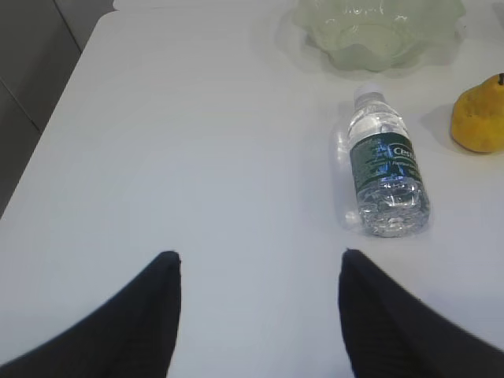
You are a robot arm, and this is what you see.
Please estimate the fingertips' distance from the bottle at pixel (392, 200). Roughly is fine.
24 centimetres
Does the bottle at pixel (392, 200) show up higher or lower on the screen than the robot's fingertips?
higher
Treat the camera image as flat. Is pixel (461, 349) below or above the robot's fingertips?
below
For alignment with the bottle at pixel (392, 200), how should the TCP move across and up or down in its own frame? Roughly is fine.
right 11 centimetres; down 6 centimetres
